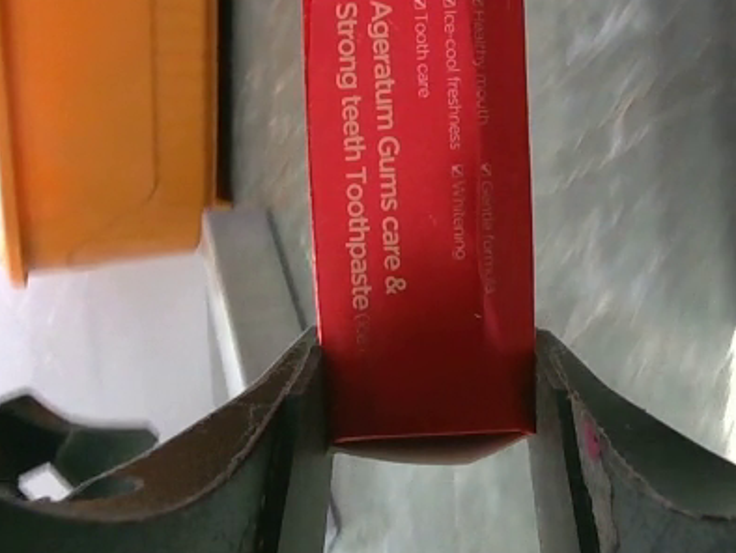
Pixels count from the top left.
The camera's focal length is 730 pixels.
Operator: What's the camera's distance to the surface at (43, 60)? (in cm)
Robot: 52 cm
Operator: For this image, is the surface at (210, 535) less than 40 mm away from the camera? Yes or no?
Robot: no
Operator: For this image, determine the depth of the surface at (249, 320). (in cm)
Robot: 46 cm
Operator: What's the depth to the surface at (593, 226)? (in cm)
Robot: 20 cm
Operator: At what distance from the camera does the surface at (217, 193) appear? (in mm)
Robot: 663 mm
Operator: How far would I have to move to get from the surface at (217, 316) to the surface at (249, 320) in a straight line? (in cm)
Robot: 3 cm
